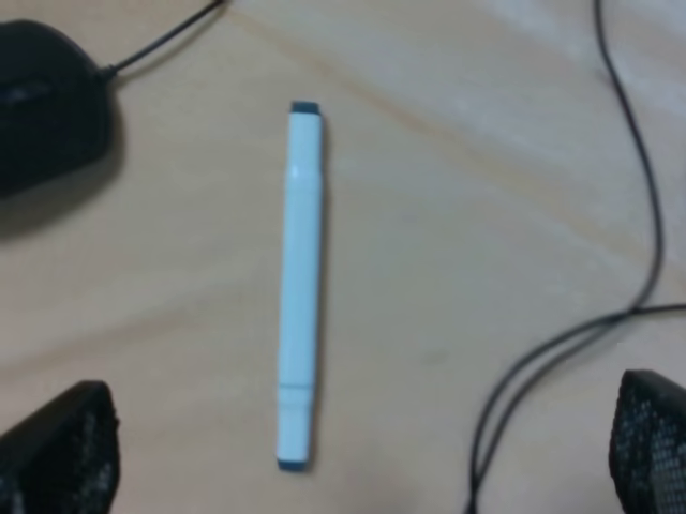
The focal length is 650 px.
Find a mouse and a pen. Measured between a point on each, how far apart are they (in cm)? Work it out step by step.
Mouse: pixel (48, 103), depth: about 25.2 cm
Pen: pixel (299, 289), depth: about 26.7 cm
Gap in the image plane: about 11.9 cm
Depth gap = 26.7 - 25.2 = 1.5 cm
Straight-line distance = sqrt(gap in the image plane^2 + depth gap^2) = sqrt(11.9^2 + 1.5^2) = 12.0 cm
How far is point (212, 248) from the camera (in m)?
0.27
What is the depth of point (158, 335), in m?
0.27
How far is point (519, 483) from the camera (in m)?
0.28
